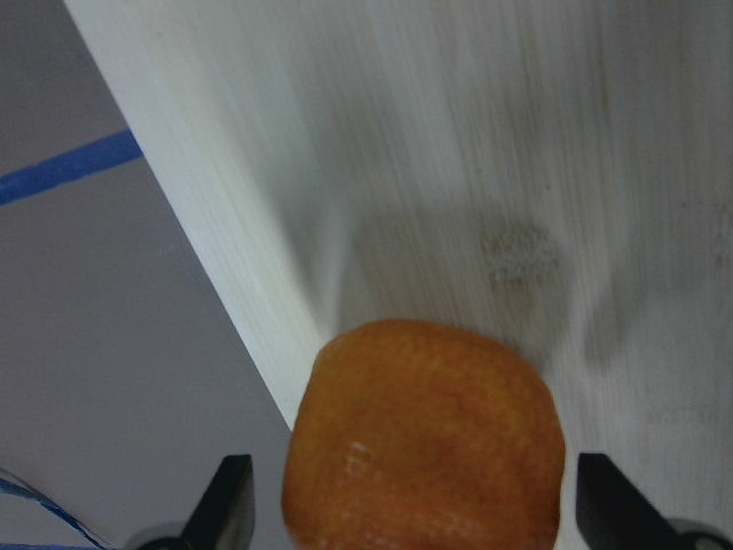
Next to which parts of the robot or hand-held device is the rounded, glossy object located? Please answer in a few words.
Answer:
Next to the dark gripper fingers
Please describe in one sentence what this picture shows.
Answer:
A rounded, glossy orange-brown object is seen between dark gripper fingers, with a pale wooden board and a grey surface marked by a blue strip in view.
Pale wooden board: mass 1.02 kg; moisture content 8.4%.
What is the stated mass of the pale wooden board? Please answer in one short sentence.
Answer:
The stated mass of the pale wooden board is 1.02 kg.
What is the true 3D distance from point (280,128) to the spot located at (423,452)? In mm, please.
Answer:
Around 92 mm, point to point.
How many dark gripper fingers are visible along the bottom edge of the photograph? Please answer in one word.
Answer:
Two
